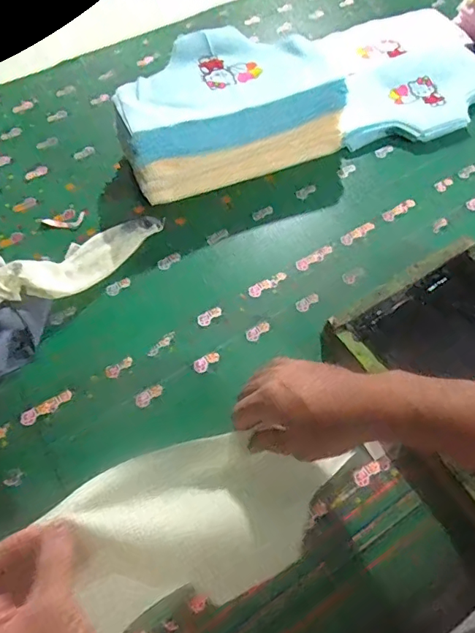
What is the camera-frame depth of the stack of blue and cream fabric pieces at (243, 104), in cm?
70.8
